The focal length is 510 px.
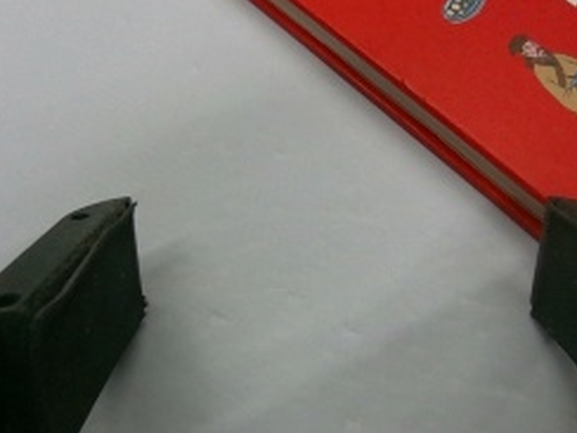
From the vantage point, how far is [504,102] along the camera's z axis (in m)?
0.108

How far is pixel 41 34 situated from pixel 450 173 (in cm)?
11.0

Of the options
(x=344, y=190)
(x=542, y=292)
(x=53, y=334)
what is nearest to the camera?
(x=53, y=334)

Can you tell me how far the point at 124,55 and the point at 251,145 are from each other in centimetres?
4.3

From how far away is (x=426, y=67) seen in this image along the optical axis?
11.2 cm

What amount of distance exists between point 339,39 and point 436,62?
23mm

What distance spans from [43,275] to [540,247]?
76 millimetres

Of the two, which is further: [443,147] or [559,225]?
[443,147]

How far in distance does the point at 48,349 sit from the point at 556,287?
7.5 cm

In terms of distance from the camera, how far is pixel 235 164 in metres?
0.115

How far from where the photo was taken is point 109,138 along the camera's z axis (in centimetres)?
11.8

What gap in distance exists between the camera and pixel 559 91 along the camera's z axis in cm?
10.9

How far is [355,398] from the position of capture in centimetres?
9.4

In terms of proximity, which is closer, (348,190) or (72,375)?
(72,375)

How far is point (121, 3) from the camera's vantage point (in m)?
0.137

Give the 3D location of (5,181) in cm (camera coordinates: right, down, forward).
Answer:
(-6.2, -0.8, 11.3)

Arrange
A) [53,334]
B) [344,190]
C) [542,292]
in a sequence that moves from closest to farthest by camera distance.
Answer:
[53,334], [542,292], [344,190]

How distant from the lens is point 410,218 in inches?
4.31

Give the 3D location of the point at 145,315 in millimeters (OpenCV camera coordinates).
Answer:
(-28, 19, 101)

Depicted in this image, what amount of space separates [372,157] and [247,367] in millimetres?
53

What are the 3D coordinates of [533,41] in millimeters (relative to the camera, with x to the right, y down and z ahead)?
(57, -41, 115)

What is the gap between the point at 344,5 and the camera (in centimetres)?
12.1

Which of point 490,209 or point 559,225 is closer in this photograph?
point 559,225
